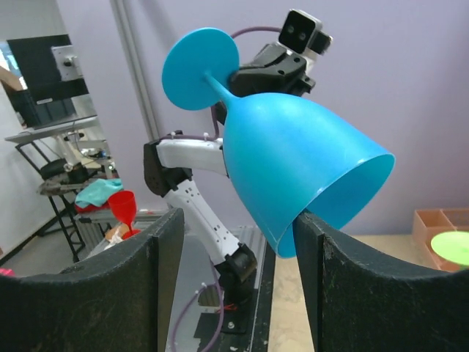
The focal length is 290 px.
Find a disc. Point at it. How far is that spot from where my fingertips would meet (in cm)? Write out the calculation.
Where the fingertips would meet: pixel (237, 210), depth ≈ 15.0 cm
Disc: pixel (207, 50), depth ≈ 23.2 cm
Forward = object depth − fingertip depth = 23.2 − 15.0 = 8.2 cm
Right of the fingertips ≈ -2.4 cm
Down from the fingertips ≈ -12.0 cm
Distance = √(forward² + right² + down²) = √(8.2² + (-2.4)² + (-12.0)²) = 14.7 cm
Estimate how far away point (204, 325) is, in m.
0.657
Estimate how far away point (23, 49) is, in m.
1.006
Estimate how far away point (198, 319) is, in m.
0.674
